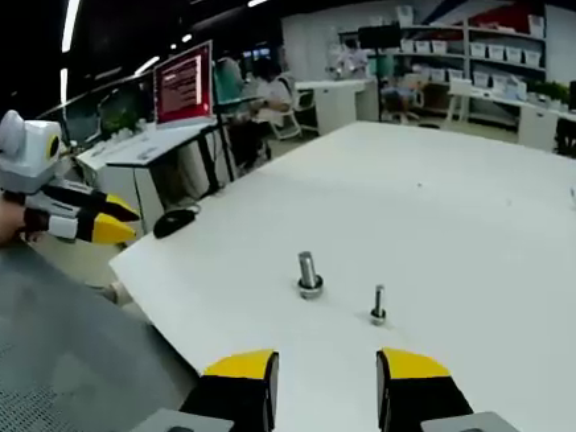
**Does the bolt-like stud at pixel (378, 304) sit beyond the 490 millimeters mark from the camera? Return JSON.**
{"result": false}

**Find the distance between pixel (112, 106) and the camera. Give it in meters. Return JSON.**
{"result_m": 3.525}

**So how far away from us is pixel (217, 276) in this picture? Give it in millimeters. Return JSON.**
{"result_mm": 453}

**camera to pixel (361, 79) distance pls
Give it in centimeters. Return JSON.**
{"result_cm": 401.9}

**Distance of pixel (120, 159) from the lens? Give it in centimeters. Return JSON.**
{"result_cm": 73.5}

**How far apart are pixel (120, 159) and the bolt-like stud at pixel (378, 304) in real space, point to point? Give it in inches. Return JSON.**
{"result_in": 31.7}

